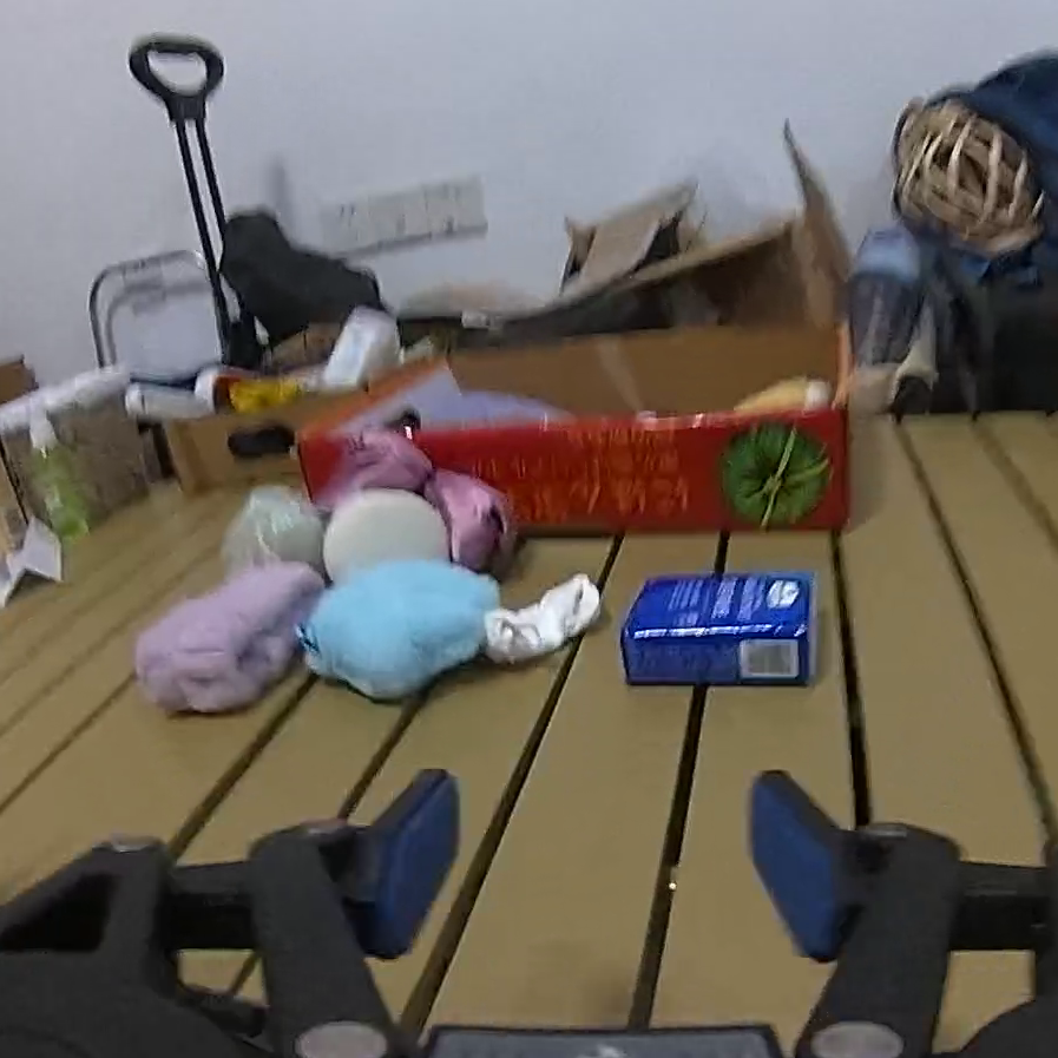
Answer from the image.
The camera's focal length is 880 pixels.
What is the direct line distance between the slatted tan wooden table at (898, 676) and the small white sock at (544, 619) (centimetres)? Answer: 15.3 cm
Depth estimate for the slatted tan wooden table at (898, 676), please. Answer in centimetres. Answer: 32.8 cm
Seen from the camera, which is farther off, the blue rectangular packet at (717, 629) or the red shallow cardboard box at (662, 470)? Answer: The red shallow cardboard box
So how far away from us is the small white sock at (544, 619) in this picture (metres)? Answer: 0.385 m
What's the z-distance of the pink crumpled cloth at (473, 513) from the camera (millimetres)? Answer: 441 mm
